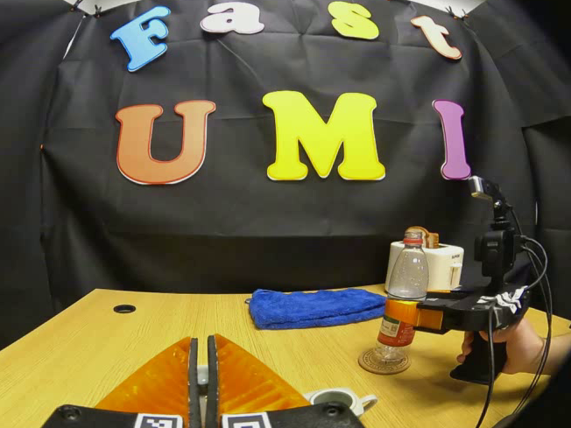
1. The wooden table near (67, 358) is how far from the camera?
26.3 cm.
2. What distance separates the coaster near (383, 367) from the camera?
35.2 cm.
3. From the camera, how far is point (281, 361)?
38.1 cm.
